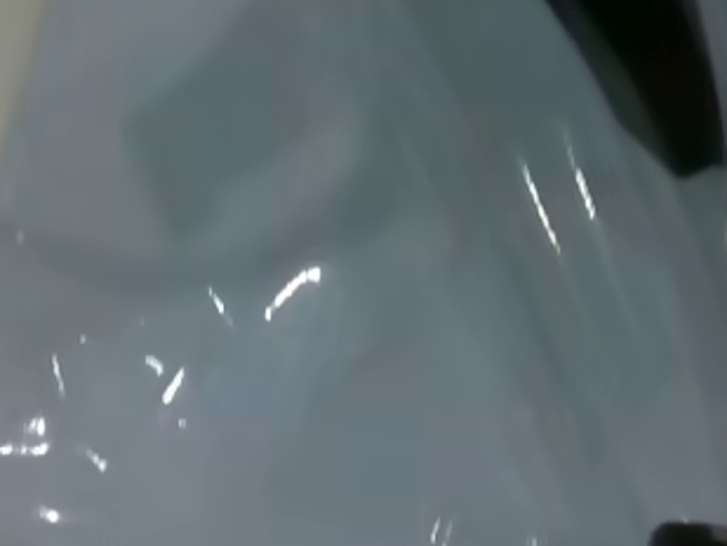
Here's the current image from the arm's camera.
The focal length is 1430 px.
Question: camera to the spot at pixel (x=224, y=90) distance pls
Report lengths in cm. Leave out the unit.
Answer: 29.2

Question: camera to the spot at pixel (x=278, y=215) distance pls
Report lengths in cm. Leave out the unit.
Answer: 28.4

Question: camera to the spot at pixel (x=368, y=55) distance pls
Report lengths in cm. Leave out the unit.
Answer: 29.0

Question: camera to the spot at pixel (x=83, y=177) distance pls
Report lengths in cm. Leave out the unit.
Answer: 29.1

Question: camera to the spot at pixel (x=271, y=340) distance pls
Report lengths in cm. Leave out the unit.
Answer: 27.9

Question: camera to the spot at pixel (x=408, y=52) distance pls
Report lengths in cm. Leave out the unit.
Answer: 28.9

